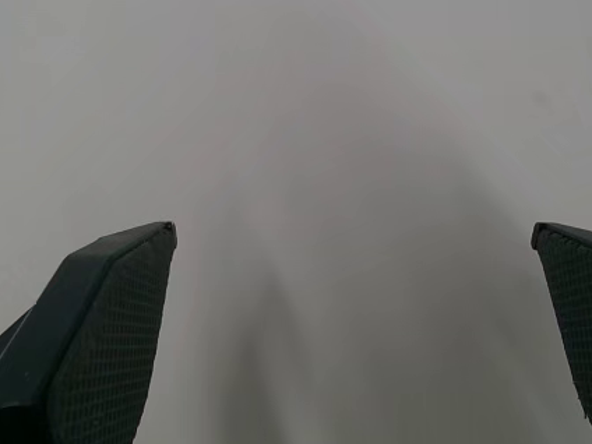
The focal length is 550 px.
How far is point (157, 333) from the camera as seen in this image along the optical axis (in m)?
0.093

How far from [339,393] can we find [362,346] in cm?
1.3

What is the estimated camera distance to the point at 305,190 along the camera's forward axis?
172 millimetres

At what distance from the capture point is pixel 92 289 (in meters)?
0.069

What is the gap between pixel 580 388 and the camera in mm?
86

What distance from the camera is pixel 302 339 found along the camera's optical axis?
146mm

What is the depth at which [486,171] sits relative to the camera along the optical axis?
0.545 ft

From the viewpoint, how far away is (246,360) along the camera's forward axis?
145 mm

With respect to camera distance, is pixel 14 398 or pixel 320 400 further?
pixel 320 400

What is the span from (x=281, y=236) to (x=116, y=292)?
92mm

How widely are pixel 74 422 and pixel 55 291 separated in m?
0.016

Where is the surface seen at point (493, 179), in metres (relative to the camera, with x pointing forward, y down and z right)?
(0.164, -0.013, 0.059)

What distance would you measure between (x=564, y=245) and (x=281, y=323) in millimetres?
79

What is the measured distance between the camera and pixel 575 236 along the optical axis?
89 mm

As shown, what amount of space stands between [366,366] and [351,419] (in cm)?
1.3

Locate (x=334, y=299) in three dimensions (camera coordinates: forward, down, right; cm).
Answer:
(15.0, 2.1, 1.0)

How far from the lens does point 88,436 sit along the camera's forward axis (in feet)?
0.214

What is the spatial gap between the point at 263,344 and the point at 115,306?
78mm

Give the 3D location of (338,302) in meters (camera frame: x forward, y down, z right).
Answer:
(0.150, 0.022, 0.012)

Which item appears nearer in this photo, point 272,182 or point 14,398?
point 14,398
